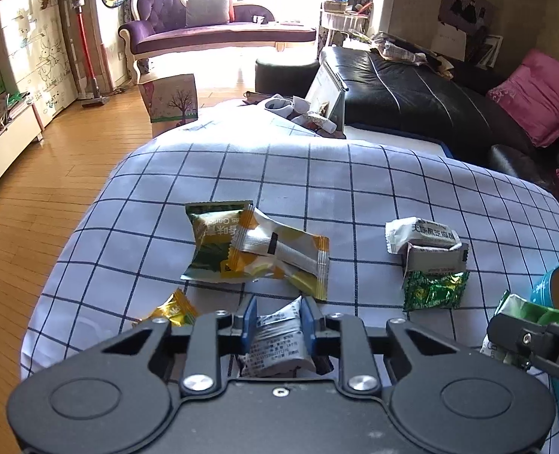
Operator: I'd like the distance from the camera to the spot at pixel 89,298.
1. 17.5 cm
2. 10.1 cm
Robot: 1. 17.5 cm
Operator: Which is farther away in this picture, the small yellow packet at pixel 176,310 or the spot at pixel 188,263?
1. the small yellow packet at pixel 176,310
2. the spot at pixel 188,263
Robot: 2. the spot at pixel 188,263
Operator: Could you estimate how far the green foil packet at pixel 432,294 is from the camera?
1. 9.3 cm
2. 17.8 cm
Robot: 2. 17.8 cm
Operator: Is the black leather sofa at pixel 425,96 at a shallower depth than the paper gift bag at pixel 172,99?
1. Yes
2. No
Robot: 2. No
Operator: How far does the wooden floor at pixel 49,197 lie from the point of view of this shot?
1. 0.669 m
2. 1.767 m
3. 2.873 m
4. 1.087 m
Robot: 4. 1.087 m
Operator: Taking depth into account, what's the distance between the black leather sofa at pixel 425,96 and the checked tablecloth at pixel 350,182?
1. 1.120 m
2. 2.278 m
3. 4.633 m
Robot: 1. 1.120 m
